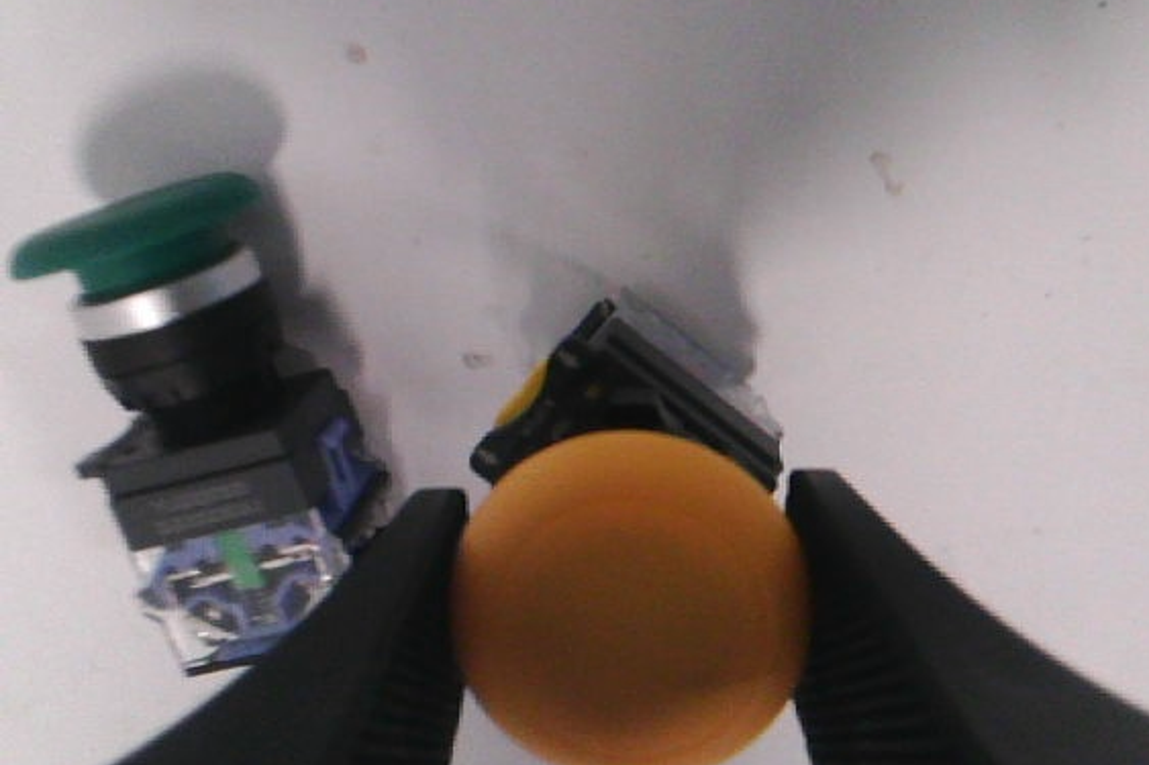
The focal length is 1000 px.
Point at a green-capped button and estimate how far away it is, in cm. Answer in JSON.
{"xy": [156, 235], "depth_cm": 15.6}
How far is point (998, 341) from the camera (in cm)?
18.7
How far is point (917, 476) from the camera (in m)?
0.19
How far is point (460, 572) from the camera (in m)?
0.10
